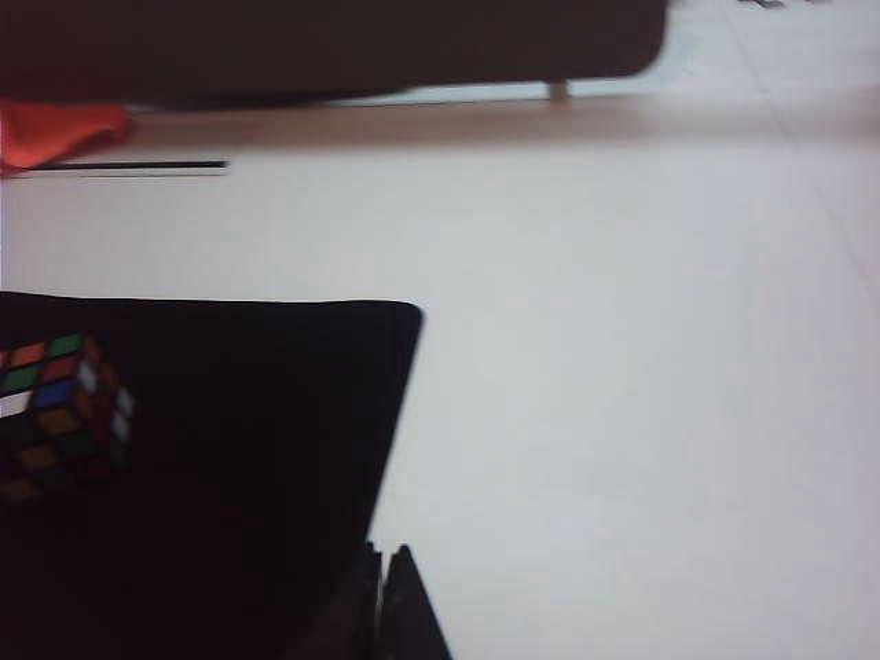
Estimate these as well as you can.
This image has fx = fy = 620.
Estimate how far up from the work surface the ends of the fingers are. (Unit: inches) 6.8 in.
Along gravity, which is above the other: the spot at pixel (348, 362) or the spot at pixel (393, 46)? The spot at pixel (393, 46).
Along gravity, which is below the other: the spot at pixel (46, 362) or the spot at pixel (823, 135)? The spot at pixel (823, 135).
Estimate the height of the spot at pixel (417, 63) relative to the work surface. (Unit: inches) 1.9 in.
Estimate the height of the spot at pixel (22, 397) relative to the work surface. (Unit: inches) 2.4 in.
